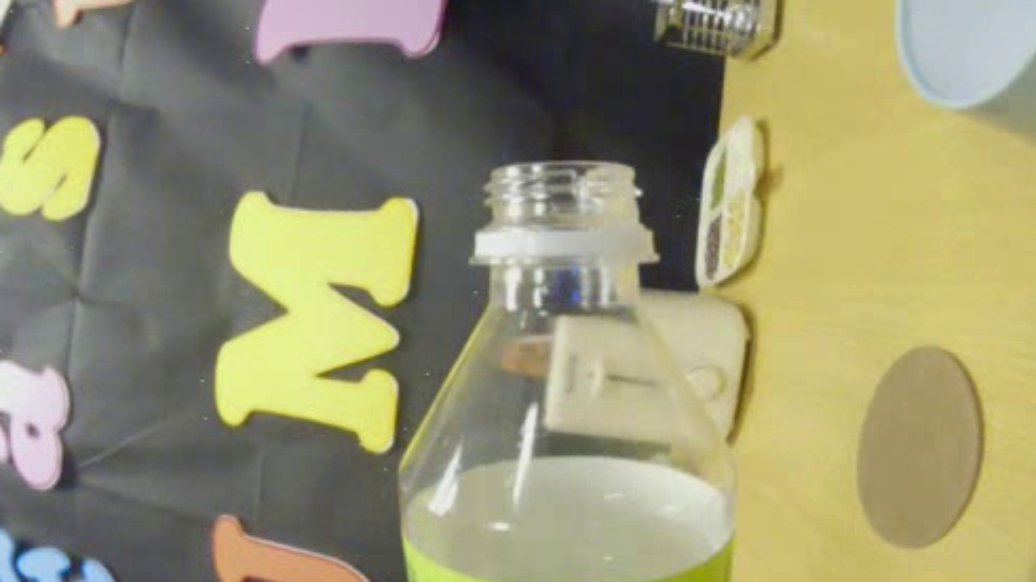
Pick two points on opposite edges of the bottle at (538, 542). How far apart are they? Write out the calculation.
Actual span: about 5.7 cm
Edge pixels: (404, 542), (733, 542)
Span in the image = 733 - 404 = 329 px
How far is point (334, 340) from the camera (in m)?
0.836
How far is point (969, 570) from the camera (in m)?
0.245
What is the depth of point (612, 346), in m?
0.114
